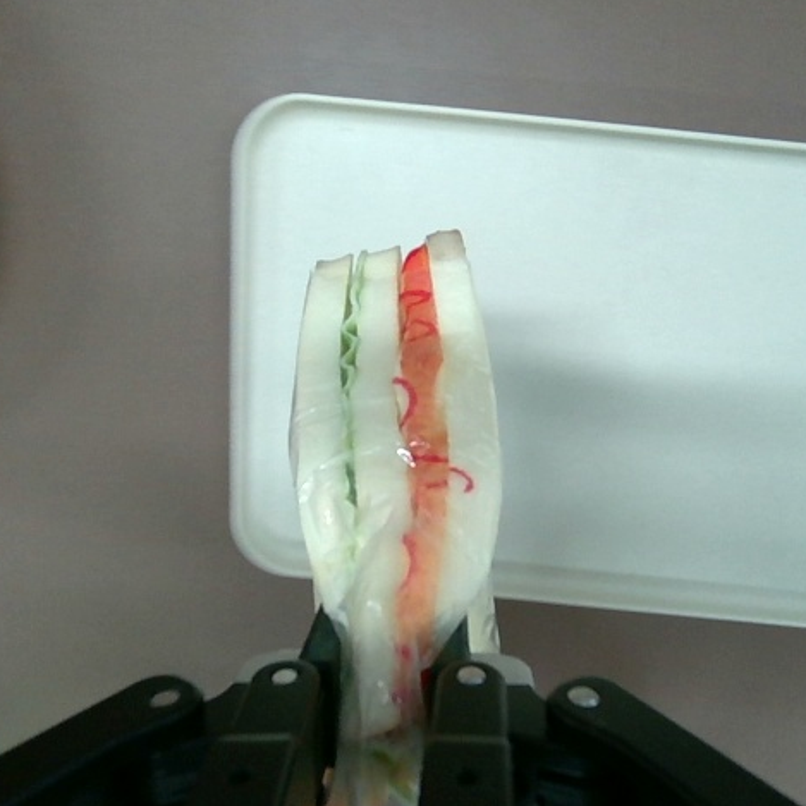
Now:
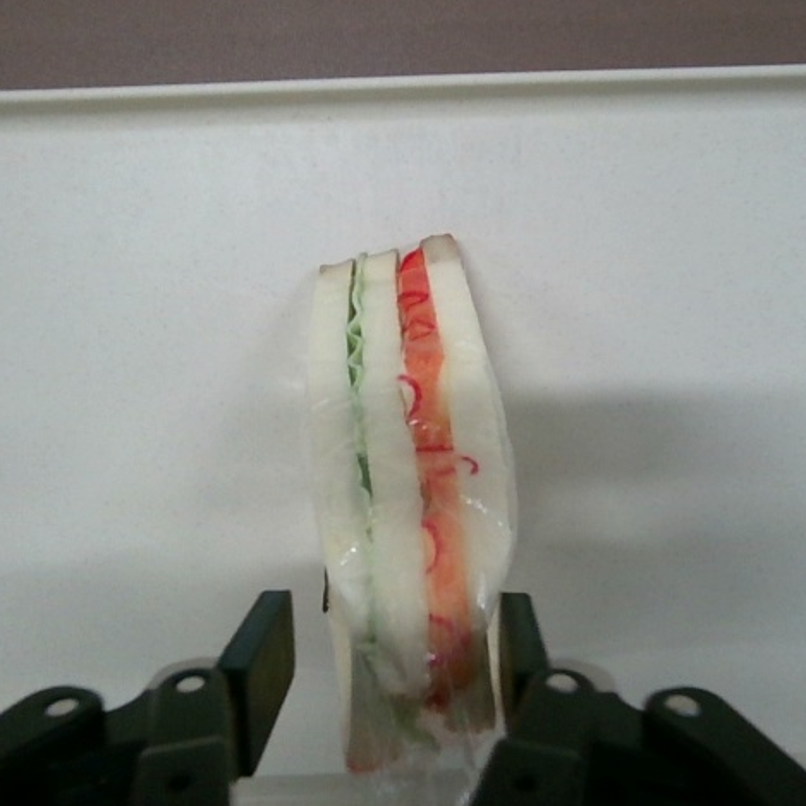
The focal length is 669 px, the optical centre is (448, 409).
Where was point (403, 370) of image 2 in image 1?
moved
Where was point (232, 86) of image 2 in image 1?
[525, 112]
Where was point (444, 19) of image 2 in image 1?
[666, 87]
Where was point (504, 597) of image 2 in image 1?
on the gripper
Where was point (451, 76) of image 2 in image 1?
[664, 125]
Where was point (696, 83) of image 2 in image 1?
out of view
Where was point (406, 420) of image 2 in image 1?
moved
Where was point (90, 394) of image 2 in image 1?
hidden
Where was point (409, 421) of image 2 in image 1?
moved
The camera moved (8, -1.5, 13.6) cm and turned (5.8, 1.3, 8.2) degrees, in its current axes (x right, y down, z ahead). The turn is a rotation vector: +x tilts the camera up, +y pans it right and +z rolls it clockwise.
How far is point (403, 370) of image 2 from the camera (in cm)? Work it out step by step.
Match in image 1: it moved, so can't triangulate
Depth ≈ 16.6 cm
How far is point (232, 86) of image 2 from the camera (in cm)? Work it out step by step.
Match in image 1: (525, 112)
Lens distortion: small
With the camera's turn undone = (525, 112) rotated by (-5.8, -1.3, -8.2) degrees = (470, 184)
Disparity in x = 470 - 232 = 238 px
Pixels from centre = 470 - 448 = 22 px
Depth = (focal length * move right - pixels from centre * move ahead) / disparity = (669 * 8 - 22 * 13.6) / 238 = (5352 - 299.2) / 238 = 5052.8 / 238 = 21.2 cm
